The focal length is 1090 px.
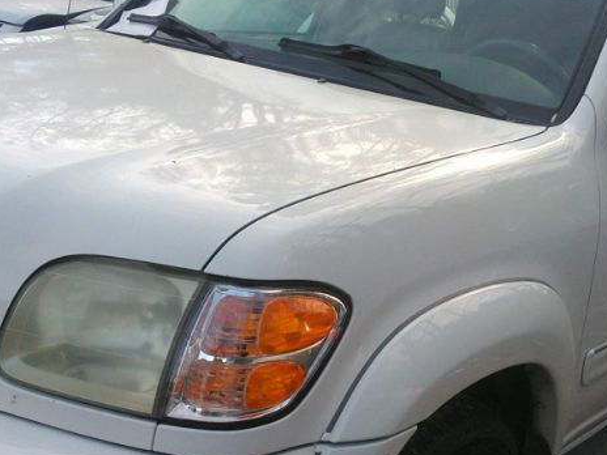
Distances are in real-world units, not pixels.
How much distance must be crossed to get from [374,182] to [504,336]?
44 centimetres

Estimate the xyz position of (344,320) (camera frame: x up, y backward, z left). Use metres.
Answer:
(-0.17, -1.92, -0.07)

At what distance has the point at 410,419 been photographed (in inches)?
78.9

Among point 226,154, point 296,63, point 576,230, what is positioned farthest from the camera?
point 296,63

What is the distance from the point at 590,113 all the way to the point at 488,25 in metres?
0.44

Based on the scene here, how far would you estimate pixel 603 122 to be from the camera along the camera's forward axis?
272 centimetres

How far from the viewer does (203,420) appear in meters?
1.80

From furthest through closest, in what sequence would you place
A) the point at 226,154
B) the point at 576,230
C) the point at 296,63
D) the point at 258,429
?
the point at 296,63 → the point at 576,230 → the point at 226,154 → the point at 258,429

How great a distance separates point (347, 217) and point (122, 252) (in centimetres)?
41

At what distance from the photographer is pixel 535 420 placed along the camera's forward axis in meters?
2.57

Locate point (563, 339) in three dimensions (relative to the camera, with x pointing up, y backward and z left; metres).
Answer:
(-0.26, -2.50, -0.60)

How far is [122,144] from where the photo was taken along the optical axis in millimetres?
2146

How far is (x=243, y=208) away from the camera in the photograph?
1899 millimetres

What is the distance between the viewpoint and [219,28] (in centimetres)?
330

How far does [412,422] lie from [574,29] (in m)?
1.34

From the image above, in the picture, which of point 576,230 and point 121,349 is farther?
point 576,230

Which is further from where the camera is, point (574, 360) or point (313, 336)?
point (574, 360)

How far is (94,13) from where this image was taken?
852 cm

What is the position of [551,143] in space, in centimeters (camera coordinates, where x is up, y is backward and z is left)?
(20, -257, -58)

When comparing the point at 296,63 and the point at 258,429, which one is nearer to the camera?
the point at 258,429

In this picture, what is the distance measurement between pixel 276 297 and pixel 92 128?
64 cm

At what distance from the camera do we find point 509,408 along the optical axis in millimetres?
2544

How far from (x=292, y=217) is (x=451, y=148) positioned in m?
0.62
